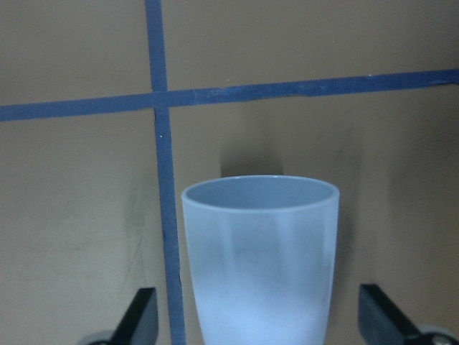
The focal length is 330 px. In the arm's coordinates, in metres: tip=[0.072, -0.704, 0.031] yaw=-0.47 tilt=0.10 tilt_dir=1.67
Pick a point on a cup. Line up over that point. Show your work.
Cup: pixel (260, 231)
Where the gripper would land: (255, 281)
Gap right in the picture ≈ 0.003 m
Gap up in the picture ≈ 0.027 m
Picture right, in the arm's axes = (cos(yaw), sin(yaw)) = (cos(-0.47), sin(-0.47)) = (0.892, -0.453)
Picture up, in the arm's axes = (-sin(yaw), cos(yaw)) = (0.453, 0.892)
Move = gap right × picture right + gap up × picture up = 0.003 × (0.892, -0.453) + 0.027 × (0.453, 0.892) = (0.015, 0.023) m
Goal = tip + move = (0.072, -0.704) + (0.015, 0.023) = (0.087, -0.681) m
Length of the move = √(0.015² + 0.023²) = 0.027 m
Already lined up (within 0.02 m)? 0.027 ≥ 0.02, so no
